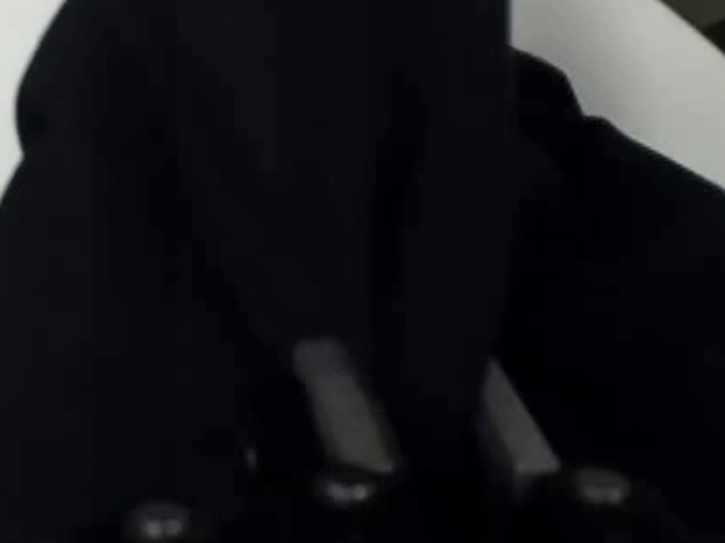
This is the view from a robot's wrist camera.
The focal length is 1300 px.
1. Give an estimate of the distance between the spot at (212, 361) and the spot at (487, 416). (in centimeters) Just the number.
3.3
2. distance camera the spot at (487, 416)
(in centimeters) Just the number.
15.2
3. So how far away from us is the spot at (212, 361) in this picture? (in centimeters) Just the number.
15.6
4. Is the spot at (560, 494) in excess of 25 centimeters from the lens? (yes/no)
no
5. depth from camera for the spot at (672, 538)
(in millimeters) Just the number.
127
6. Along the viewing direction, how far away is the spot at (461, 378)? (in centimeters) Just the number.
15.7
